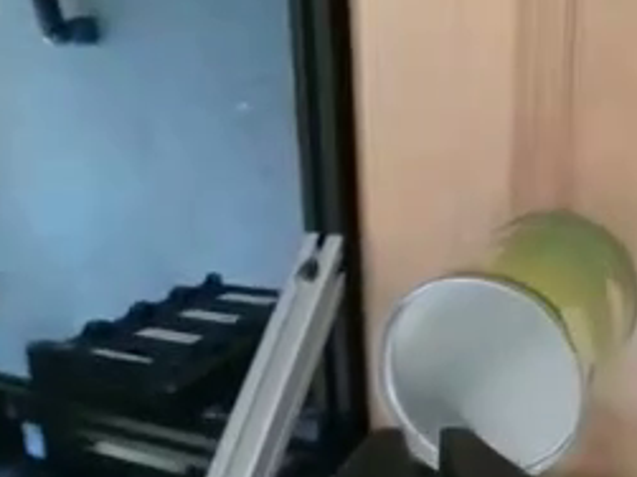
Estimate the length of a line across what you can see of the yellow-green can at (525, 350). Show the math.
Physical span ≈ 6.1 cm
Opposite edges: (411, 291), (587, 382)
Apparent span = √((587 − 411)² + (382 − 291)²) = 198 px
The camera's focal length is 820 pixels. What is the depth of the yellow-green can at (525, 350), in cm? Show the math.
Distance = focal length × physical span / apparent span = 820 × 6.1 / 198 = 25.3 cm
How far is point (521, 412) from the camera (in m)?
0.263
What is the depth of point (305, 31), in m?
0.346
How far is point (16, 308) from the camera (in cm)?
175.8
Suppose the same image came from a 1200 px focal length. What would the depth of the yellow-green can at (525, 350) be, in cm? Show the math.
Distance = focal length × physical span / apparent span = 1200 × 6.1 / 198 = 37.0 cm
